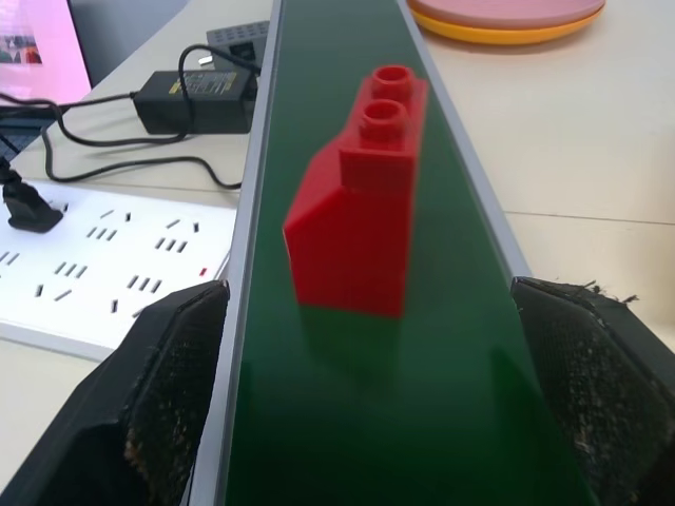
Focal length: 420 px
- Point to a red block, then give the depth in cm. If it isn't there, say "missing".
- 360,199, 9.4 centimetres
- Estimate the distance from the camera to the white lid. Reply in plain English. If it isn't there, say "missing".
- missing
- How far away from the viewer does the surface at 628,230 sit? Reply in plain English.
- The estimated depth of the surface at 628,230 from the camera is 22.9 centimetres.
